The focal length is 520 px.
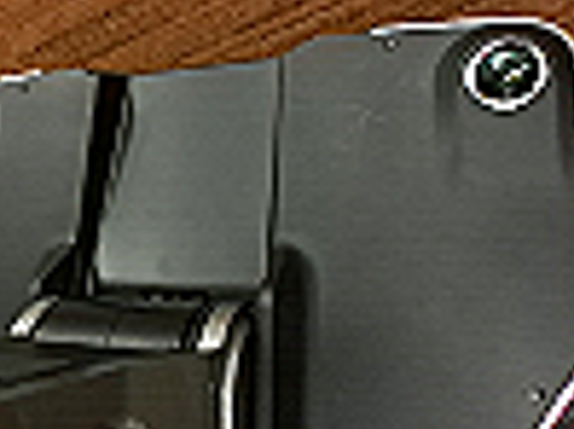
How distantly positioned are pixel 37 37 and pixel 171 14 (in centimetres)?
24.8

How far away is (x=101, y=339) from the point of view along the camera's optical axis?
12.79 inches

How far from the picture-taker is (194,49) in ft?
2.463

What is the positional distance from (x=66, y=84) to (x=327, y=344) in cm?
36.3

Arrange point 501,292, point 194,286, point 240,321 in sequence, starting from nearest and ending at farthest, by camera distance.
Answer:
point 240,321 → point 501,292 → point 194,286

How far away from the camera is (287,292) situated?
40.4 centimetres

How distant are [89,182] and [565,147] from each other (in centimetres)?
39.8

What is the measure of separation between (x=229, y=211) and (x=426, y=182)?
0.169 meters

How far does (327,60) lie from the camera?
45.3 centimetres

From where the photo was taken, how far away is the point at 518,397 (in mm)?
374

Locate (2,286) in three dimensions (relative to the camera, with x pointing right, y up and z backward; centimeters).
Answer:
(-27.4, -7.0, -47.7)

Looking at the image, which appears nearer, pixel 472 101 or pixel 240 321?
pixel 240 321

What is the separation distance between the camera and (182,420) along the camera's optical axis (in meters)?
0.281

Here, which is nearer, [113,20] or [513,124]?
[513,124]

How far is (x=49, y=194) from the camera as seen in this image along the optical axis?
488 mm

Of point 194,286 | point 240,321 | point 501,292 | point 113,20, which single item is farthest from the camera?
point 113,20

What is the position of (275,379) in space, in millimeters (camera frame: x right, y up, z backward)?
(-9, -122, -386)

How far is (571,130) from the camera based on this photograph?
402 mm

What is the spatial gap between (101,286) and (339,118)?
0.872ft

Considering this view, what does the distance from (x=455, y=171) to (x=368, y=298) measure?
116mm

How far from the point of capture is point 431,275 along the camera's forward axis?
1.307ft

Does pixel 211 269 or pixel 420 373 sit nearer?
pixel 420 373

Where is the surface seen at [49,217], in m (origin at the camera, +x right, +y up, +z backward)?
(-0.229, -0.003, -0.482)
